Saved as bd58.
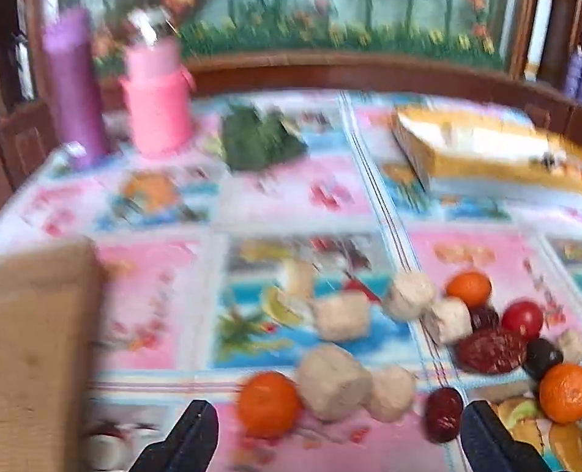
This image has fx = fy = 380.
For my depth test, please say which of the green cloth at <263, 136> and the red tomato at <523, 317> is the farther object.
green cloth
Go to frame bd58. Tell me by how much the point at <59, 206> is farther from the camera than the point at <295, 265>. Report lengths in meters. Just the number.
0.106
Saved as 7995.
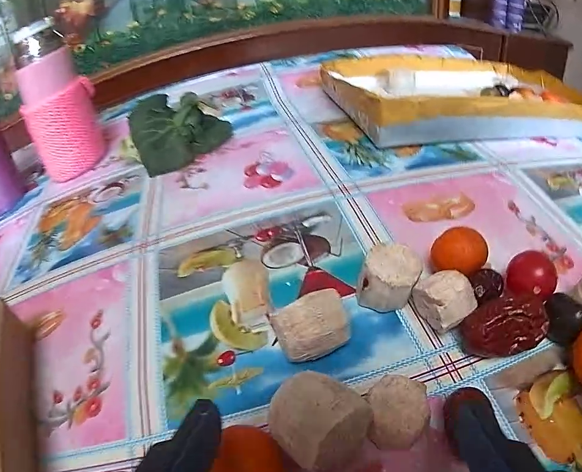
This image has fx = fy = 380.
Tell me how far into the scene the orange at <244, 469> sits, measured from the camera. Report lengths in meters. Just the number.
0.110
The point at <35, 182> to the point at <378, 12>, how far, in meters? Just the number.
1.244
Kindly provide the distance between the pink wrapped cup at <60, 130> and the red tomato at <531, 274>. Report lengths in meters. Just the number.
0.431
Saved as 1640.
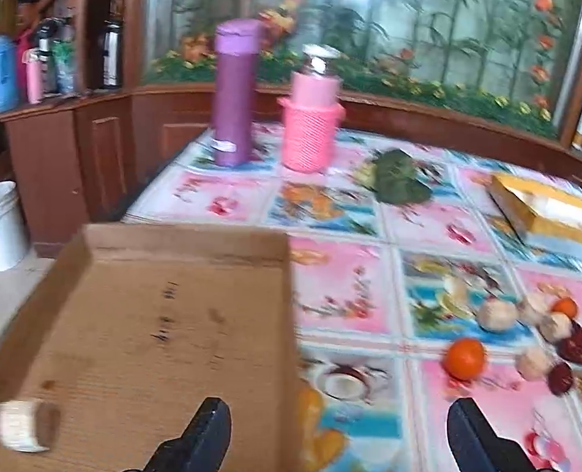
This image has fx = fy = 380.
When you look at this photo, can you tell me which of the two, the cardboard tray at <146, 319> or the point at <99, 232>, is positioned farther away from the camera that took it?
point at <99, 232>
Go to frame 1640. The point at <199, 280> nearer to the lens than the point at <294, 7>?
yes
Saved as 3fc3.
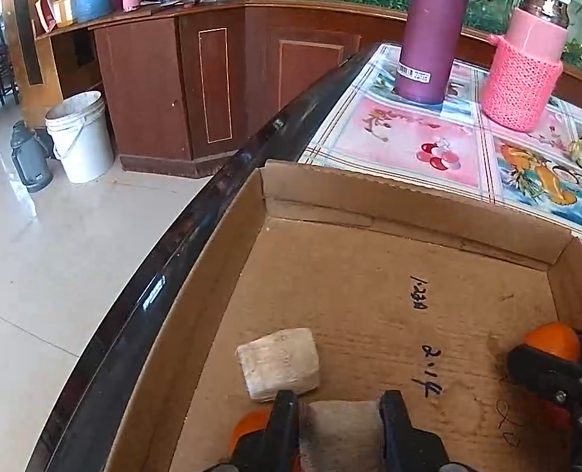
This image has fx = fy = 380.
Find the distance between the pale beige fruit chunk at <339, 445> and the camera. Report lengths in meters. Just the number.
0.105
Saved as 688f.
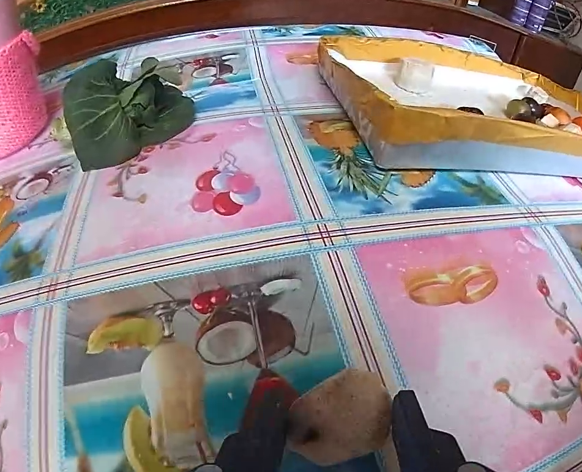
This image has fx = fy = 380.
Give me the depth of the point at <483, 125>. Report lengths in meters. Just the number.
0.208
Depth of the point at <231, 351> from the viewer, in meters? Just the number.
0.147
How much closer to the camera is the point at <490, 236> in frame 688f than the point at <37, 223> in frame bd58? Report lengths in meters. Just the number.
0.159
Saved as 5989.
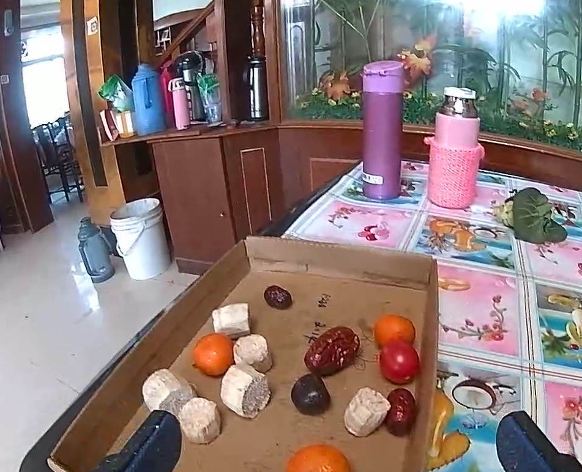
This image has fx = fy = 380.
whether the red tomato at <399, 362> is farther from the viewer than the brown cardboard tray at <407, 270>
no
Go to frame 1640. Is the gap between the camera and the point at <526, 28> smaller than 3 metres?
yes
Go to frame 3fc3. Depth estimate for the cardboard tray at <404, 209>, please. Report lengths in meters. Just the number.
0.217
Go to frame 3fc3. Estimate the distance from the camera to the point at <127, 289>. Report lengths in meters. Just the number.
0.207
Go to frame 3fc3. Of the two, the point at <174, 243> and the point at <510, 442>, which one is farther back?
point at <174, 243>
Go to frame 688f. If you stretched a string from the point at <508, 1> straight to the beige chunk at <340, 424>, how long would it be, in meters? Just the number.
1.582
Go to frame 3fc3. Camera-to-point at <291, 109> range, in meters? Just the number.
0.363
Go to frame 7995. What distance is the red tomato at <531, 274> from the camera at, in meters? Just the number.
0.160
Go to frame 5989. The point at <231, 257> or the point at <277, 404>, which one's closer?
point at <277, 404>
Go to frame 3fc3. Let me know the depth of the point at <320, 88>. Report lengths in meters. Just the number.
0.404
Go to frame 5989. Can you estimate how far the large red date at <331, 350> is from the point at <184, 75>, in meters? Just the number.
1.819
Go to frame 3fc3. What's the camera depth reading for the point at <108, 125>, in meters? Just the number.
1.634
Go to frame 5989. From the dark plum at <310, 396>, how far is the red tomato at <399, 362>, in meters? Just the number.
0.066
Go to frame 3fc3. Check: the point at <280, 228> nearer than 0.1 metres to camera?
no
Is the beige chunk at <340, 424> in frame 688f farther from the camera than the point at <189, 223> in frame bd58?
no
